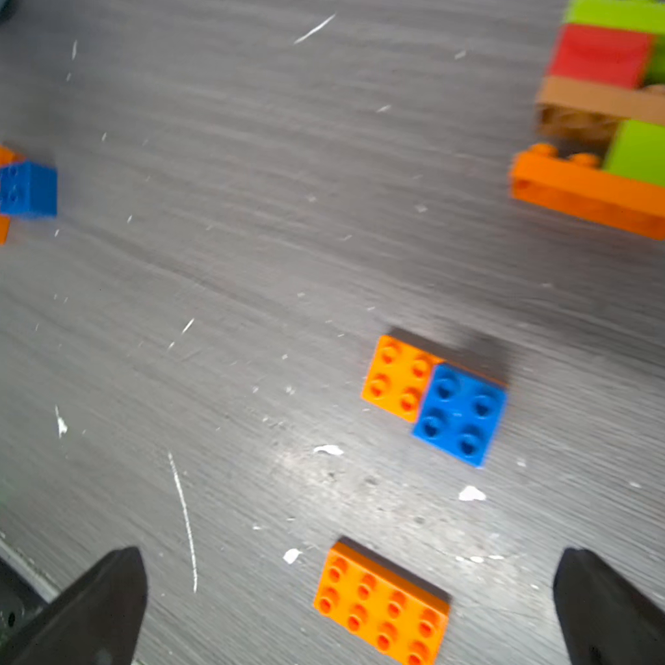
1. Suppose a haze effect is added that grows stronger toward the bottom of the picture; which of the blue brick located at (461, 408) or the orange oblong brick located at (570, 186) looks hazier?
The blue brick.
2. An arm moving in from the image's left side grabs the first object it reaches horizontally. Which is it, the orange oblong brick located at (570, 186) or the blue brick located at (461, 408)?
The blue brick.
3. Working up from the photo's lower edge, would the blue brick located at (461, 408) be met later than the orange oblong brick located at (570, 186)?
No.
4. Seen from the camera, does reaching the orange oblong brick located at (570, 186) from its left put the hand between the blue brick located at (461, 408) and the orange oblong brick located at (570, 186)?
Yes.
